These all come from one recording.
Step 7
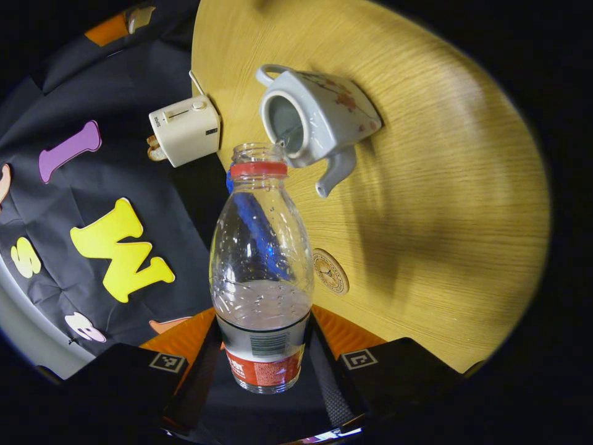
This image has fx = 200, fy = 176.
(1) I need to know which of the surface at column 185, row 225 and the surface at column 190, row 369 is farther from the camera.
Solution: the surface at column 185, row 225
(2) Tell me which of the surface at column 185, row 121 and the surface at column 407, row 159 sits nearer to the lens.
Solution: the surface at column 407, row 159
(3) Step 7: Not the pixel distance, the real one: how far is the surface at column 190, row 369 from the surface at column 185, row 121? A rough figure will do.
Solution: around 0.46 m
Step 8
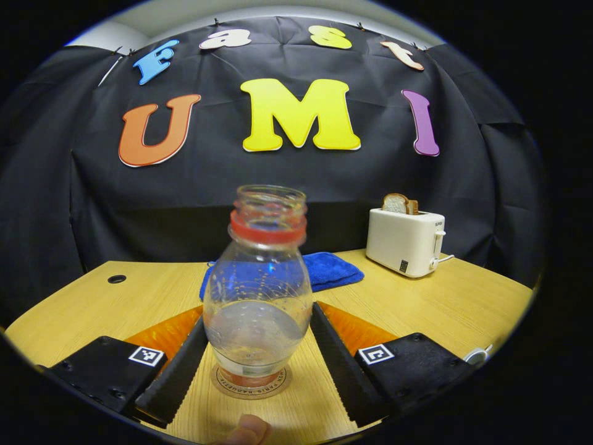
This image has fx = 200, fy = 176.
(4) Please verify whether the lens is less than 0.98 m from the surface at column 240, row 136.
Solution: yes
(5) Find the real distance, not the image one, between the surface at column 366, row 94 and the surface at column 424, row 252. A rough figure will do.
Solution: around 0.58 m
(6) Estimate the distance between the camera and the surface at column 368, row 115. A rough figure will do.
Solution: around 0.52 m
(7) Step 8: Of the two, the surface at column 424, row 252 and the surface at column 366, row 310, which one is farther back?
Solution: the surface at column 424, row 252
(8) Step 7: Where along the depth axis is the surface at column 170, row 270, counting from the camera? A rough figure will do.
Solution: around 0.51 m
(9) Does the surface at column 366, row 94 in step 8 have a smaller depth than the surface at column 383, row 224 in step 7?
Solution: no
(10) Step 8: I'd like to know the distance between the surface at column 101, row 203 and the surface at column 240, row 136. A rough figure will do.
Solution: around 0.51 m
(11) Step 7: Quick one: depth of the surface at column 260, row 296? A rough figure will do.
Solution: around 0.08 m
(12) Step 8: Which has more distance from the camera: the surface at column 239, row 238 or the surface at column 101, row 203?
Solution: the surface at column 101, row 203
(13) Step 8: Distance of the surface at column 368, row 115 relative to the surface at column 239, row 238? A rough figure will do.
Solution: around 0.64 m
